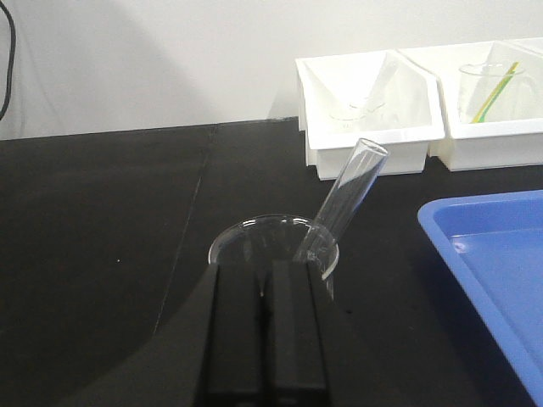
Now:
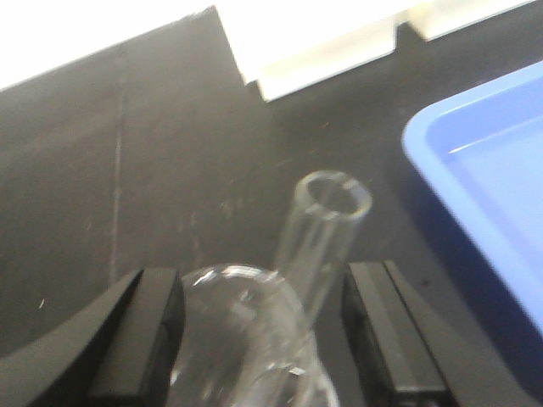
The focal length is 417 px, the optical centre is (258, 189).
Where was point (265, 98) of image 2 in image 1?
[319, 177]
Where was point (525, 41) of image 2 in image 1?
[524, 187]
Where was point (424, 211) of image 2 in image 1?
[424, 266]
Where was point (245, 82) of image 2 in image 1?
[307, 164]
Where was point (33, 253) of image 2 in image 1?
[117, 231]
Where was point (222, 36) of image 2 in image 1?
[296, 136]
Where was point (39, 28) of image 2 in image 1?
[164, 96]
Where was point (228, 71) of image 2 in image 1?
[295, 157]
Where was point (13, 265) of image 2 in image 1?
[100, 235]
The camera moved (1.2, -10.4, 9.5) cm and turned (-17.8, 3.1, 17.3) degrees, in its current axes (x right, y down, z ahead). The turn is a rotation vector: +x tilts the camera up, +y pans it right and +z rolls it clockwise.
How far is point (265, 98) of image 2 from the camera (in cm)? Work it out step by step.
Match in image 1: (319, 177)
Lens distortion: small
Without the rotation = (319, 177) rotated by (17.8, -3.1, -17.3) degrees = (272, 29)
Shift in y = 29 - 98 = -69 px
Pixels from centre = 29 - 189 = -160 px
Depth = (focal length × move down - pixels from centre × move ahead) / shift = (417 × (-10.4) - (-160) × 9.5) / (-69) = (-4336.8 - (-1520)) / (-69) = -2816.8 / (-69) = 40.8 cm
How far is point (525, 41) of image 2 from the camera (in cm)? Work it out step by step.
Match in image 1: (524, 187)
Lens distortion: small
Without the rotation = (524, 187) rotated by (17.8, -3.1, -17.3) degrees = (480, -25)
Shift in y = -25 - 41 = -66 px
Pixels from centre = -25 - 189 = -214 px
Depth = (focal length × move down - pixels from centre × move ahead) / shift = (417 × (-10.4) - (-214) × 9.5) / (-66) = (-4336.8 - (-2033)) / (-66) = -2303.8 / (-66) = 34.9 cm
